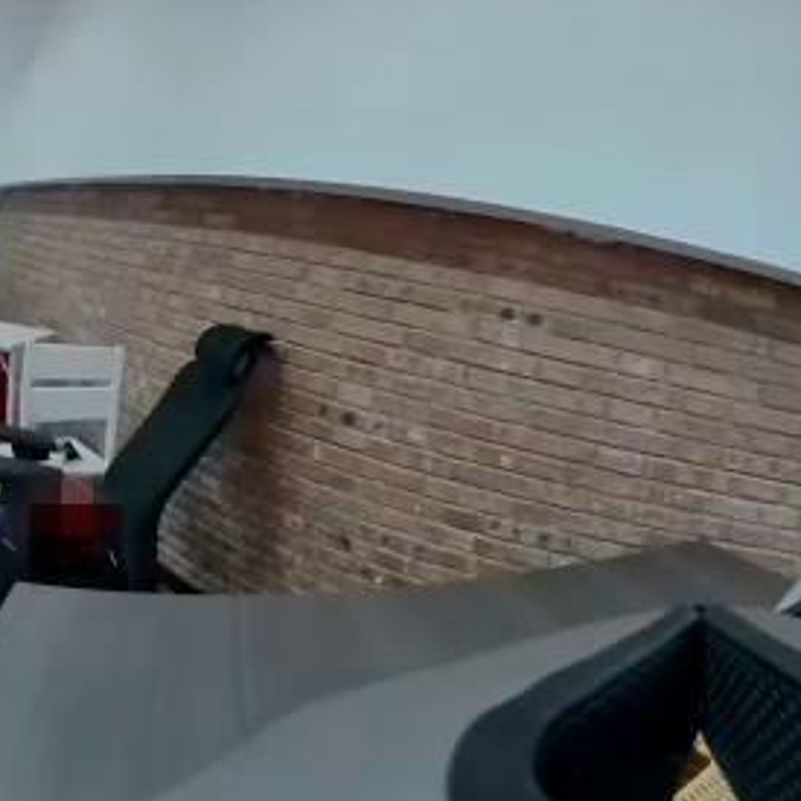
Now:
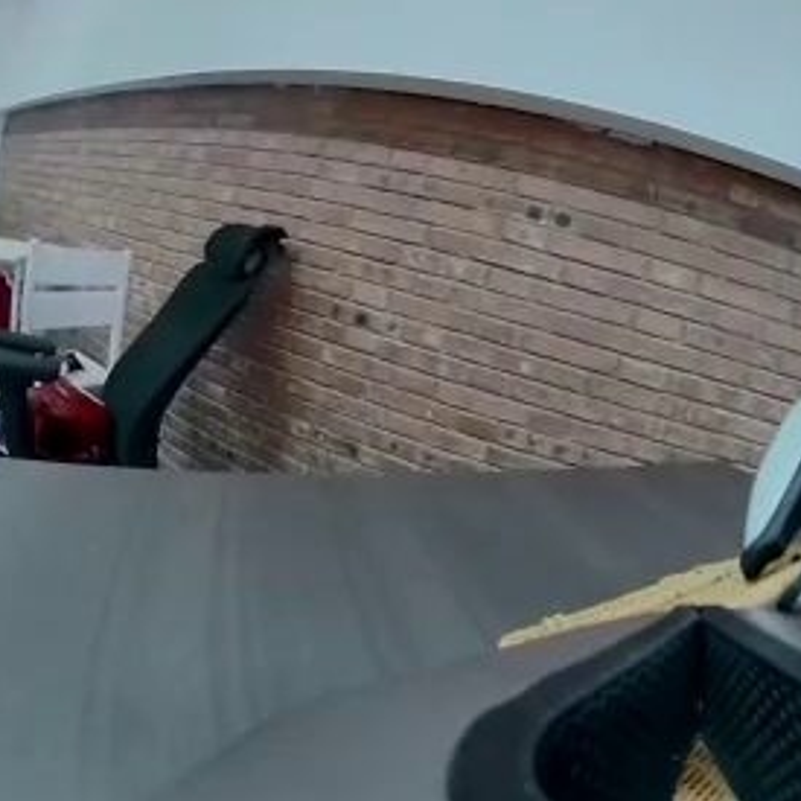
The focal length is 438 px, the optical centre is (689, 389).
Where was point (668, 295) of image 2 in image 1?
[638, 385]
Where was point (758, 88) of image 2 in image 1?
[709, 184]
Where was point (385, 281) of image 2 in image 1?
[369, 381]
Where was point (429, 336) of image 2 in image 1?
[413, 433]
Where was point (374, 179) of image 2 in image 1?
[353, 282]
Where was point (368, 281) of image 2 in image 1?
[353, 381]
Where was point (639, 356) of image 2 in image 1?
[614, 445]
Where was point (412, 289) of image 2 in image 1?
[394, 389]
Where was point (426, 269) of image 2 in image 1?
[407, 369]
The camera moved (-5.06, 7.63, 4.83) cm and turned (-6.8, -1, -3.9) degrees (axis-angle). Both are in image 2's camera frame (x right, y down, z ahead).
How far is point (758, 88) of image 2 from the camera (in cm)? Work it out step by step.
In image 1: (709, 184)
Lens distortion: too large to triangulate
Depth by eye ≈ 82.2 cm
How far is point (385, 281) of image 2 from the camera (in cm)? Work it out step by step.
In image 1: (369, 381)
Lens distortion: too large to triangulate
Depth by eye ≈ 96.2 cm
